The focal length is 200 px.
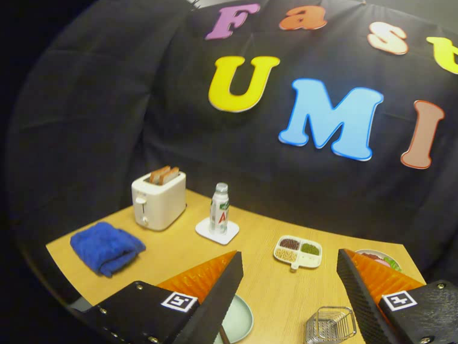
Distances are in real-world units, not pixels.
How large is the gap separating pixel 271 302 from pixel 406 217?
608 millimetres

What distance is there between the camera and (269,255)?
0.56m

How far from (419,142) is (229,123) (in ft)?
2.44

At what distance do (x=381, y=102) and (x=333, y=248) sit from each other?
0.63 m

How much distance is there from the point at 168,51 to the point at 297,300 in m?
1.42

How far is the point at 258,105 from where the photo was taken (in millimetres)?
723

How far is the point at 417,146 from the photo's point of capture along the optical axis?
0.44 metres

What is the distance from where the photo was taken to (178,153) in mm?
975

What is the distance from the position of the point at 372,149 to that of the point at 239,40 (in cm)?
78.8

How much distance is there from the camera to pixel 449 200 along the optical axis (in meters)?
0.38

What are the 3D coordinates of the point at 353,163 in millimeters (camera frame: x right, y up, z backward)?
(421, 35, -580)

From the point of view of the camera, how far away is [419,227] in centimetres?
46.4

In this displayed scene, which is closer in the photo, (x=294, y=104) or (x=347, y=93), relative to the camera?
(x=347, y=93)

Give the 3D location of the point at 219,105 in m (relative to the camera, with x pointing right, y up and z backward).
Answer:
(-0.055, 0.318, -0.808)

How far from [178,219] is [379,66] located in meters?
1.02

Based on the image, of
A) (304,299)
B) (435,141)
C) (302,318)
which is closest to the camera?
(302,318)

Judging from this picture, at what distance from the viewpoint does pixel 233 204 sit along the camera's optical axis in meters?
0.87

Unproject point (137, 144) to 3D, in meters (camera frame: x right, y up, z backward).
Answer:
(-0.555, 0.178, -1.078)

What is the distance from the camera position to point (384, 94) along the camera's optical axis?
18.73 inches

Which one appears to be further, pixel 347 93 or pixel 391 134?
pixel 347 93

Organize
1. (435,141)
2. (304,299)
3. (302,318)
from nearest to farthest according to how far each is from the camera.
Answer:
(302,318) → (304,299) → (435,141)

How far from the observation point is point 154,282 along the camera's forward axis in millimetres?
401

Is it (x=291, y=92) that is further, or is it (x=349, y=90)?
(x=291, y=92)
